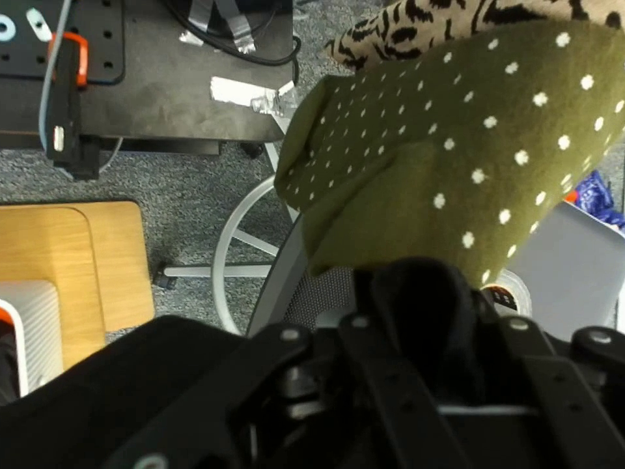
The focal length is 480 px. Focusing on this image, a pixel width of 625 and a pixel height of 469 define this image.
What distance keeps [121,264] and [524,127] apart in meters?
1.12

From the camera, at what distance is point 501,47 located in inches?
6.36

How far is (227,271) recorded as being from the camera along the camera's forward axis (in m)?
1.12

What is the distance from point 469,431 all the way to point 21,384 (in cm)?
43.4

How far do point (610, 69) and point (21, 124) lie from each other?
1.407 ft

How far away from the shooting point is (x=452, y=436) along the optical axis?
7.7 cm

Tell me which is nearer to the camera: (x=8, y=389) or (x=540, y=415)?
(x=540, y=415)

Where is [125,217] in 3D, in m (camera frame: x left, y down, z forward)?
(0.449, -0.040, 1.160)

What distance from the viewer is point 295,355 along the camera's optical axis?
0.370 feet

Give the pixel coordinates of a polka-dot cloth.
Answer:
(493,137)

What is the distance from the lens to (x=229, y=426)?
90mm

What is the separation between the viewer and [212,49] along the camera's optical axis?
1.464 ft

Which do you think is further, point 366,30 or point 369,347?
point 366,30

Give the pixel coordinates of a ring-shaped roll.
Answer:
[523, 298]

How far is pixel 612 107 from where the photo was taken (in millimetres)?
153

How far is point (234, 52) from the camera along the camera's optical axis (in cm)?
44.8

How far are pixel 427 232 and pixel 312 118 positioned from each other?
0.14 meters

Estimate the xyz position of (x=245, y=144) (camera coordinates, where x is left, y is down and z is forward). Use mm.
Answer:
(171, -230, 1231)

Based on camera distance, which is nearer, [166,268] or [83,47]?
[83,47]

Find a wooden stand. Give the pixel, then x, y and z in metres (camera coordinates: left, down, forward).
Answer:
(122,273), at (0.448, 0.093, 1.138)
